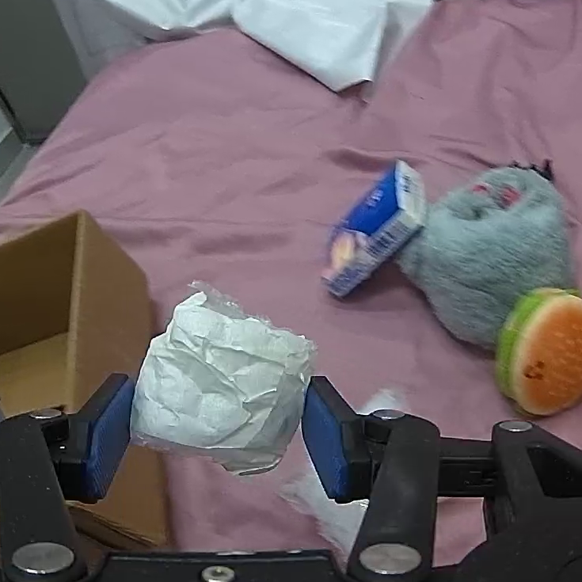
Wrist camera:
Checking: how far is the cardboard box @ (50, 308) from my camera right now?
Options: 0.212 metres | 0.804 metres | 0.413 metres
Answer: 0.413 metres
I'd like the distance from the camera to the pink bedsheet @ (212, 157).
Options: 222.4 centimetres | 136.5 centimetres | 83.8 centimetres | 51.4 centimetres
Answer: 51.4 centimetres
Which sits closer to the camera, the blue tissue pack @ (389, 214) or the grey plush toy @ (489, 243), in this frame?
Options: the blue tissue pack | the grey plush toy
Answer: the grey plush toy
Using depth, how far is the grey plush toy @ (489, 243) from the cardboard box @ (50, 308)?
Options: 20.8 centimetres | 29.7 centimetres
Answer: 29.7 centimetres
